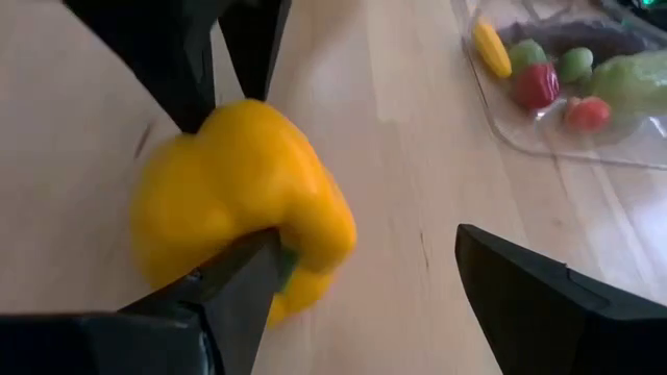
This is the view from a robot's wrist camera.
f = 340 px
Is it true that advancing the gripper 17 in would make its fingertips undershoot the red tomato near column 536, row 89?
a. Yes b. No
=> b.
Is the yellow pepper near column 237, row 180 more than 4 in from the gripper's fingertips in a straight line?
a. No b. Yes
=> a.
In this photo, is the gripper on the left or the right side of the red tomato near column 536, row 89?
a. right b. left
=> b.
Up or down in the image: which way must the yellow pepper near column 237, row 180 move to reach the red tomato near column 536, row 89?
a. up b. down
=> a.
